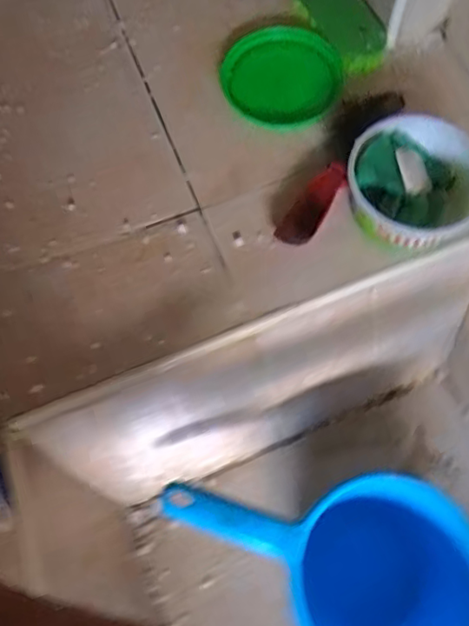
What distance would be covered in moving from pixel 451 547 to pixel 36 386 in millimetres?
349

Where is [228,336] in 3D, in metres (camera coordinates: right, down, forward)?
(-0.004, 0.019, 0.489)

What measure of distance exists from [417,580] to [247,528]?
144 mm

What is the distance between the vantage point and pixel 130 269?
1.669ft

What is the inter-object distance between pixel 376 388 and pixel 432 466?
9.4cm

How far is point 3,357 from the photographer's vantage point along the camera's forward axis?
0.480m

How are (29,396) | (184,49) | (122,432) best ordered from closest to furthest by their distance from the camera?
(29,396)
(122,432)
(184,49)

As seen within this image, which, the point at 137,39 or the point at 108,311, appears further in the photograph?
the point at 137,39

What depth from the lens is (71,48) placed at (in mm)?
617

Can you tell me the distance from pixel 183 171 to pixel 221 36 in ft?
0.531

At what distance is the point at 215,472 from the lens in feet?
2.017

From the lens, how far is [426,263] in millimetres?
516

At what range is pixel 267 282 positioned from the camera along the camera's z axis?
0.506 metres

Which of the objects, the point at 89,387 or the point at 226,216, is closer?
the point at 89,387

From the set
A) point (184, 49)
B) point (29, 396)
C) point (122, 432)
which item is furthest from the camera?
point (184, 49)

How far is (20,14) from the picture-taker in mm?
623

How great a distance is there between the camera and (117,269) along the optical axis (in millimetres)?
509

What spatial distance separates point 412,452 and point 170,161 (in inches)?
14.92

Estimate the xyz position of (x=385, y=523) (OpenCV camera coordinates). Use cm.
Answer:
(12.5, 17.5, 50.5)

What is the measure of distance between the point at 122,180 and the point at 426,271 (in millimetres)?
282

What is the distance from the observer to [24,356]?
481 millimetres

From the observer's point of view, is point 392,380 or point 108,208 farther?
point 392,380

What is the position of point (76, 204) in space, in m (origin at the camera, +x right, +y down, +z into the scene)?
(-0.140, -0.097, 0.537)
